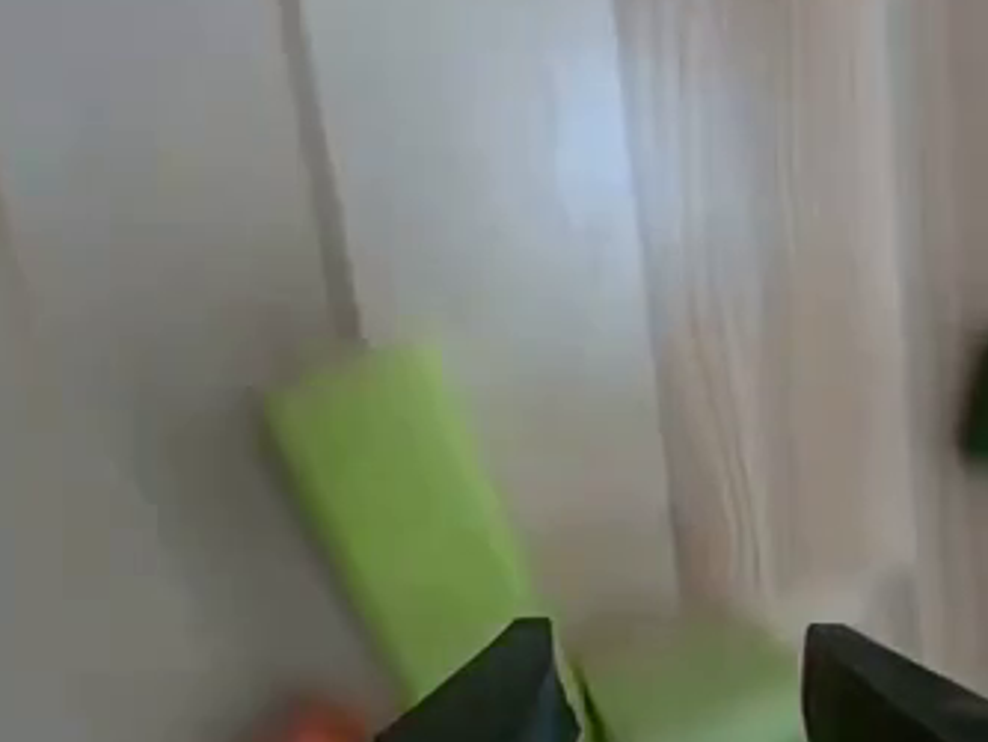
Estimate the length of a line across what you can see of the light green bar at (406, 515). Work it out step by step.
True span ≈ 2.4 cm
Edge pixels: (327, 553), (488, 477)
Apparent span = √((488 - 327)² + (553 - 477)²) = 178 px
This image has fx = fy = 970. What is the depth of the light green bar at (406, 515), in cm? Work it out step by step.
Depth = focal length × true span / apparent span = 970 × 2.4 / 178 = 13.1 cm
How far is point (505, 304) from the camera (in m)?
0.144
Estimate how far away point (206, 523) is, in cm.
14.0
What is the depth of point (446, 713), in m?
0.080
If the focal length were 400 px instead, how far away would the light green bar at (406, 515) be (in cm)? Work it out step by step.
Depth = focal length × true span / apparent span = 400 × 2.4 / 178 = 5.4 cm
